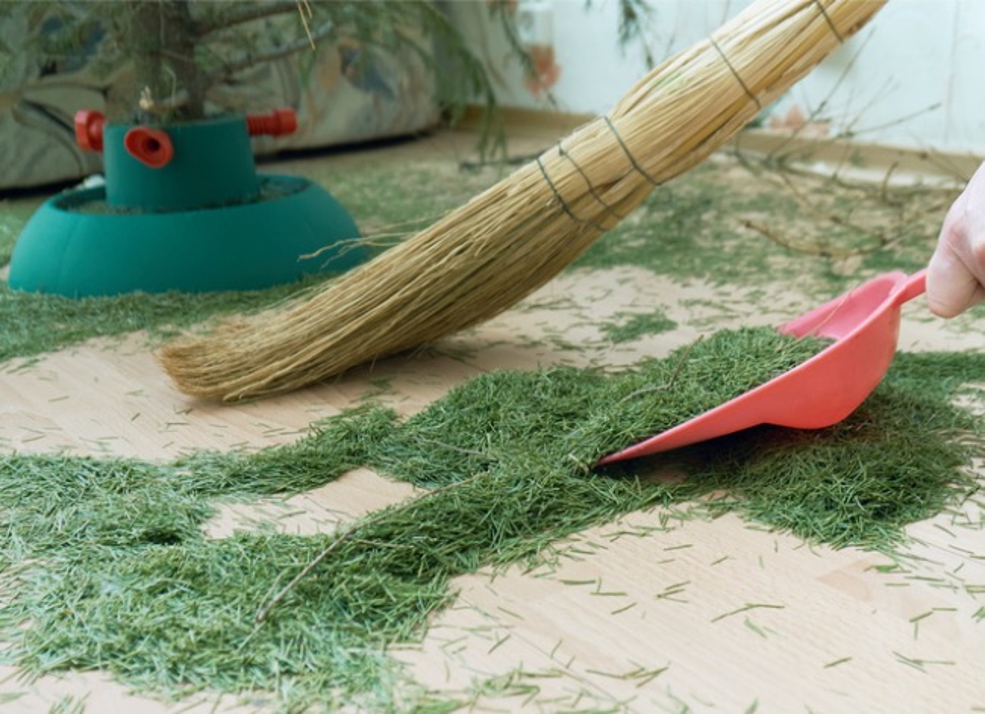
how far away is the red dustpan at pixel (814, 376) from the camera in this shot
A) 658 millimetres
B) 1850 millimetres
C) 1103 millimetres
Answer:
C
